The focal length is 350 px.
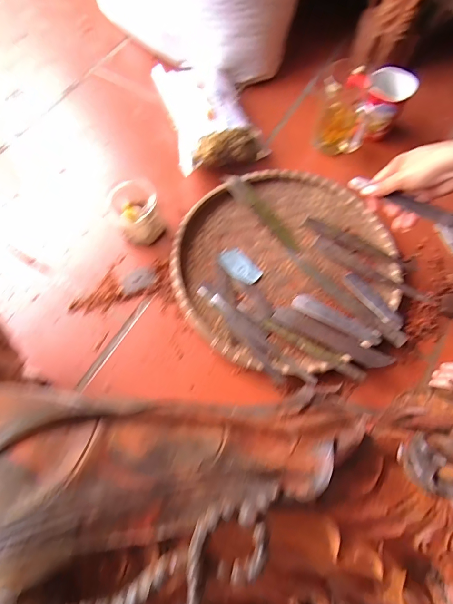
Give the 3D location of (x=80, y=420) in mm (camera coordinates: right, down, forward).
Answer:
(-90, 73, 218)

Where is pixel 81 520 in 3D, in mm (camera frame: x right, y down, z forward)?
(-78, 117, 190)

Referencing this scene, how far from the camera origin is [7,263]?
22.25 inches

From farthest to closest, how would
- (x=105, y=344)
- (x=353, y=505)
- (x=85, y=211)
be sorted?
(x=85, y=211) > (x=105, y=344) > (x=353, y=505)

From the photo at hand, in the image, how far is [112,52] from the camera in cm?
75.8

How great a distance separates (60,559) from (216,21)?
0.795m

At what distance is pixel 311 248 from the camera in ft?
1.865

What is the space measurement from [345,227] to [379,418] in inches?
15.99

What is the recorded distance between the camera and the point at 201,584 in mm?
187

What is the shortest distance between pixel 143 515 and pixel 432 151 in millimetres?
454

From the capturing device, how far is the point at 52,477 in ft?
0.639

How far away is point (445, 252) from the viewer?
22.41 inches

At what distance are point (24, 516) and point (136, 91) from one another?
0.765 m

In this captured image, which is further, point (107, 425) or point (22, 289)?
point (22, 289)

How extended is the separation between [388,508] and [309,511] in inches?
2.44

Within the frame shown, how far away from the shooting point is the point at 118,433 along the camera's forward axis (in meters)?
0.220

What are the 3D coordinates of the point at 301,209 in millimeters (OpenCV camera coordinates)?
(128, -156, 598)

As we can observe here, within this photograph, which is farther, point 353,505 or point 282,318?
point 282,318

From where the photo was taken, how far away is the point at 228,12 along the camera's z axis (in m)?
0.625

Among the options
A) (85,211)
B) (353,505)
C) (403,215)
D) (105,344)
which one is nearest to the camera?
(353,505)

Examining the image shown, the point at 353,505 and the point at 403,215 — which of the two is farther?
the point at 403,215

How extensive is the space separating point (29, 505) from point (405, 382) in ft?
1.541

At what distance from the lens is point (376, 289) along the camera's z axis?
0.537 metres
